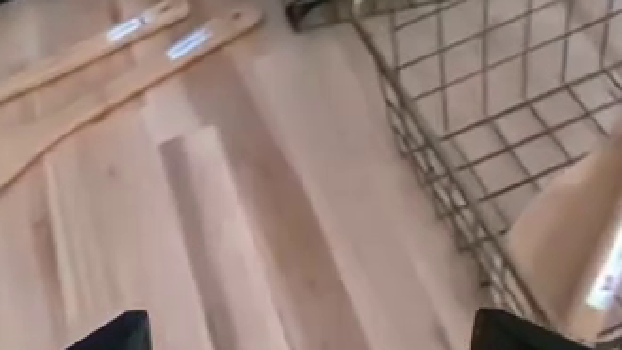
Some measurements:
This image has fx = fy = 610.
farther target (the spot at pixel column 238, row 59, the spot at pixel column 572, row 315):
The spot at pixel column 238, row 59.
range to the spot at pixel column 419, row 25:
0.47 m.
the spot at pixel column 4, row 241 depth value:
0.41 m.
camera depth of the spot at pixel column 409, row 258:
0.37 m.
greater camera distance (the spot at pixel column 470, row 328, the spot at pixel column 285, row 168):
The spot at pixel column 285, row 168.
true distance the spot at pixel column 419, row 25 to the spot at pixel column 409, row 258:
0.19 m.
